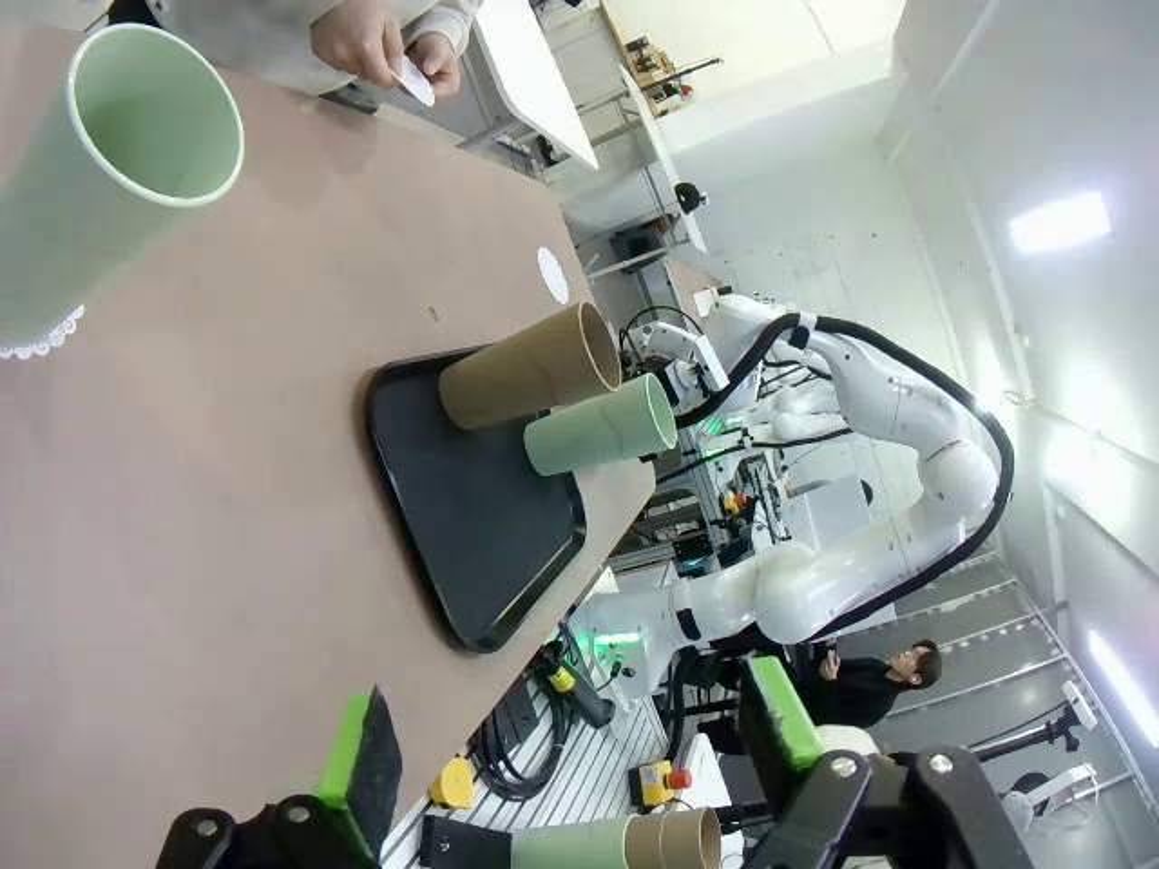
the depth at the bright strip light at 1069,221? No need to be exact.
241 centimeters
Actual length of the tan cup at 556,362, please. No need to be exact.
17 centimeters
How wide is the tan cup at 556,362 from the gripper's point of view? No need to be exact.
7 centimeters
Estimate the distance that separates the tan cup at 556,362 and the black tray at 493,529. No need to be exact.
19 centimeters
